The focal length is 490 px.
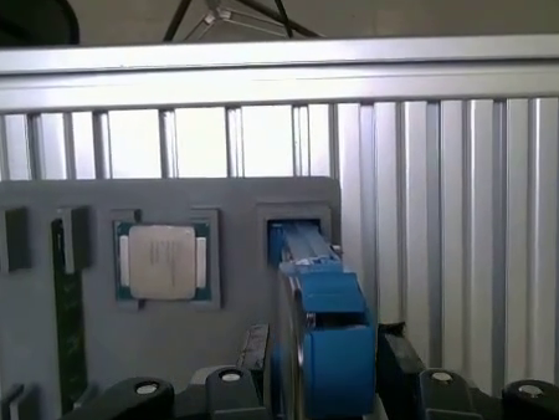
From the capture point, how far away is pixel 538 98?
0.29 metres

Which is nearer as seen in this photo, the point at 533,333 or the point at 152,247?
the point at 152,247

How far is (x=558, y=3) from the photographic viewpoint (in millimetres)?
1079

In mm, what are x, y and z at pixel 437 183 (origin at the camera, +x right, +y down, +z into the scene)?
(96, -16, 295)

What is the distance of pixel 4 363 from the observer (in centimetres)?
29.8

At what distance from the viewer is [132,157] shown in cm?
29.2

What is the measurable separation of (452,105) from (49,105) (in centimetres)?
24.0

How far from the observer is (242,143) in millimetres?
293

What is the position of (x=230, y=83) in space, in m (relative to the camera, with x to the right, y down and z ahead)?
(-0.029, -0.074, 0.289)

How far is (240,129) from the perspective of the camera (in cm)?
29.2

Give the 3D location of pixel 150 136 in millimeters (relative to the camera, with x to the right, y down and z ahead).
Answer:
(-76, -44, 291)

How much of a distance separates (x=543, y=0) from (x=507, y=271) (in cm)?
103.7

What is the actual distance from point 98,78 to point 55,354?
15.9 cm

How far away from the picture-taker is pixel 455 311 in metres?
0.30

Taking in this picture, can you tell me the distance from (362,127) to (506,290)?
134 mm

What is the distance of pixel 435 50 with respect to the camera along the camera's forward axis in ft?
0.94

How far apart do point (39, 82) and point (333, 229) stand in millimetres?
195

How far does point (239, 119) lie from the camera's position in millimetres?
292

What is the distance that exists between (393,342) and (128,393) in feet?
0.24

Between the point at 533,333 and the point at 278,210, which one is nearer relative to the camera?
the point at 278,210
